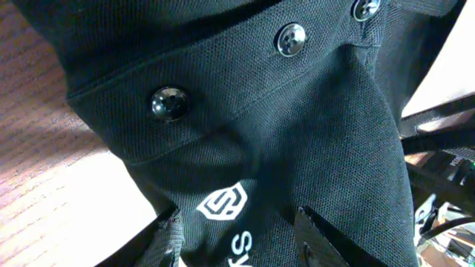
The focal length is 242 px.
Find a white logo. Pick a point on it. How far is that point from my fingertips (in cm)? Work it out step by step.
Where the fingertips would meet: at (236, 219), depth ≈ 9.5 cm
White logo: at (221, 202), depth ≈ 9.7 cm
Forward = object depth - fingertip depth = 9.7 - 9.5 = 0.2 cm
Right of the fingertips ≈ -0.6 cm
Down from the fingertips ≈ -0.6 cm
Total distance = √(forward² + right² + down²) = √(0.2² + (-0.6)² + (-0.6)²) = 0.9 cm
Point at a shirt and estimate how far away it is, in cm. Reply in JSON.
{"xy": [297, 134], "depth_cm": 10.3}
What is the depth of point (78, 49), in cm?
6.6
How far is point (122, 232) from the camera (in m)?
0.130
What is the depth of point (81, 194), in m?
0.112
